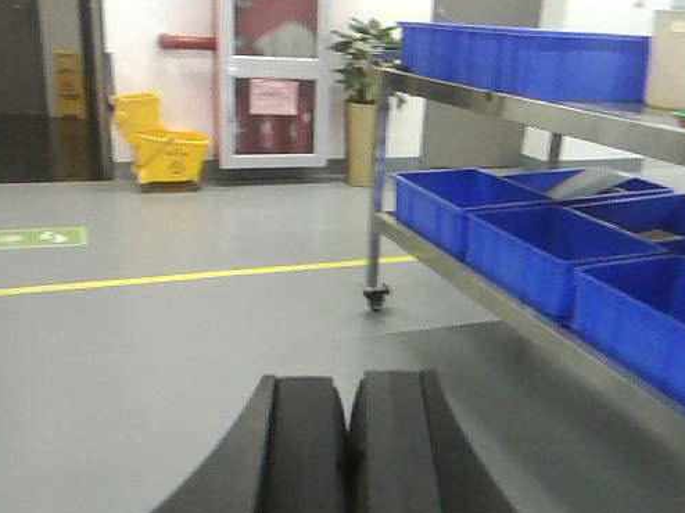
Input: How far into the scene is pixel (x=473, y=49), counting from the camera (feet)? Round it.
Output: Somewhere near 6 feet.
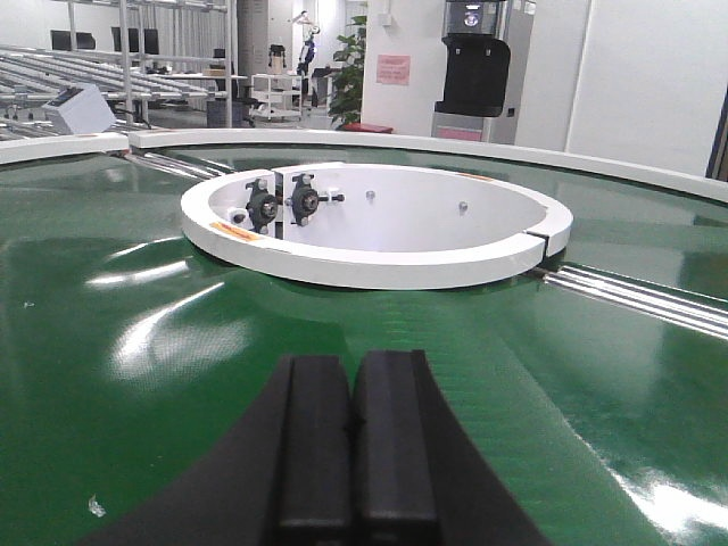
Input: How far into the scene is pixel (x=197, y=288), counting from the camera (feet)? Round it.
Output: Somewhere near 2 feet.
